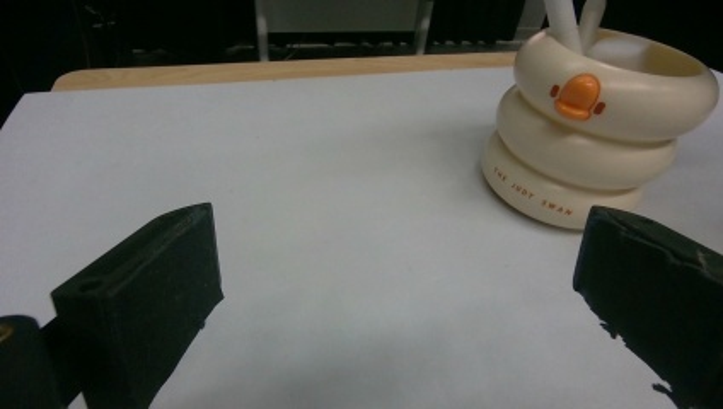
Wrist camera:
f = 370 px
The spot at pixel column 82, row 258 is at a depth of 18.4 centimetres.
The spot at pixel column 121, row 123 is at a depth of 27.8 centimetres.
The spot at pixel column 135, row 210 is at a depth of 21.3 centimetres.
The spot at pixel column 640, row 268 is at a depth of 7.3 centimetres.
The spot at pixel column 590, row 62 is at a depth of 18.1 centimetres.
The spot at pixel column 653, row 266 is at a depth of 7.0 centimetres.
